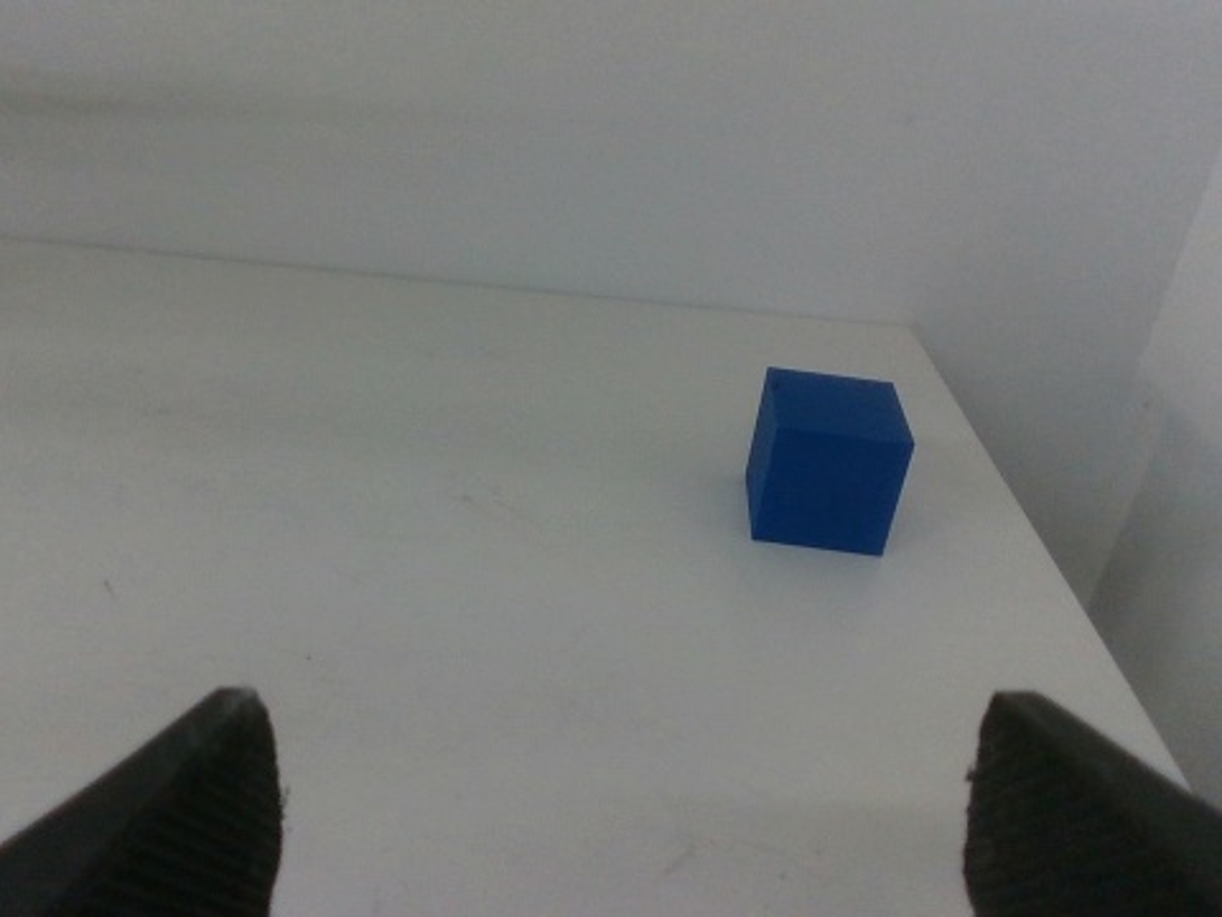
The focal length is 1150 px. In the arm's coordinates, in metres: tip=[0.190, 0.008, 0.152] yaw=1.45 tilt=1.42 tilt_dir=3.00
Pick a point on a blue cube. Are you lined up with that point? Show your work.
Blue cube: pixel (826, 459)
Where the gripper would land, going straight down: below the image
Error right in the image ≈ 0.102 m
Error up in the image ≈ 0.289 m
Image right, in the arm's axes = (cos(yaw), sin(yaw)) = (cos(1.45), sin(1.45)) = (0.121, 0.993)
Image up, in the arm's axes = (-sin(yaw), cos(yaw)) = (-0.993, 0.121)
Move = error right × image right + error up × image up = 0.102 × (0.121, 0.993) + 0.289 × (-0.993, 0.121) = (-0.275, 0.136) m
Target = tip + move = (0.190, 0.008) + (-0.275, 0.136) = (-0.085, 0.144) m
Distance to move = √((-0.275)² + 0.136²) = 0.307 m
Lined up (within 0.02 m)? 0.307 ≥ 0.02, so no
